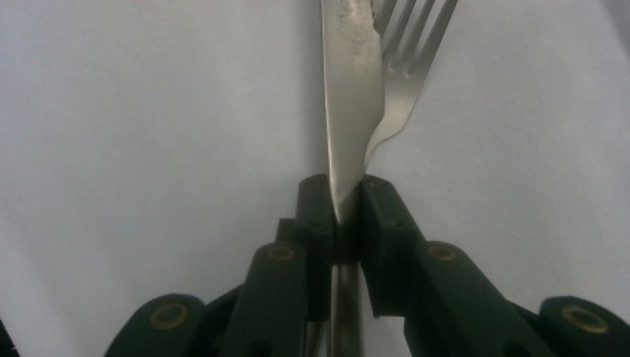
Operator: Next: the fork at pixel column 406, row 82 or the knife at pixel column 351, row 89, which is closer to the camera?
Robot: The knife.
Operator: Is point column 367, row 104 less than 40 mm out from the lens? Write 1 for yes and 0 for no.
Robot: 0
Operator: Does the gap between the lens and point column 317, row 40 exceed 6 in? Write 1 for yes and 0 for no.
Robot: 0
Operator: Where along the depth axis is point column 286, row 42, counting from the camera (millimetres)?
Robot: 111 mm.
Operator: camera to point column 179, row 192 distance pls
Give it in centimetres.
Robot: 11.0 cm.
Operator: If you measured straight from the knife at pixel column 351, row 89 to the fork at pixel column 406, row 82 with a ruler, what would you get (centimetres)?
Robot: 3.5 cm.
